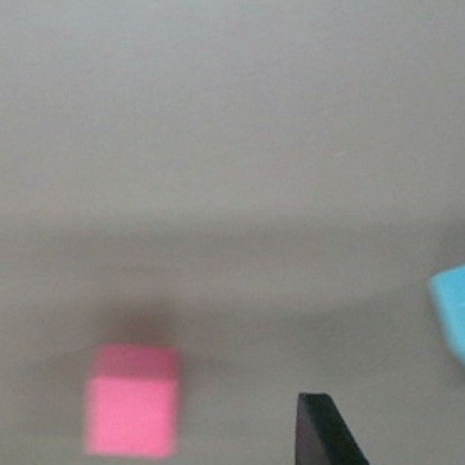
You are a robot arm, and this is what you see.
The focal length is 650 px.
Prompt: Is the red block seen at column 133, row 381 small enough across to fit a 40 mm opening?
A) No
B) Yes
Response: A)

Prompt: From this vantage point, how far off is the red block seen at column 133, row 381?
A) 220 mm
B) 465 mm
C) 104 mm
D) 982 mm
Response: B)

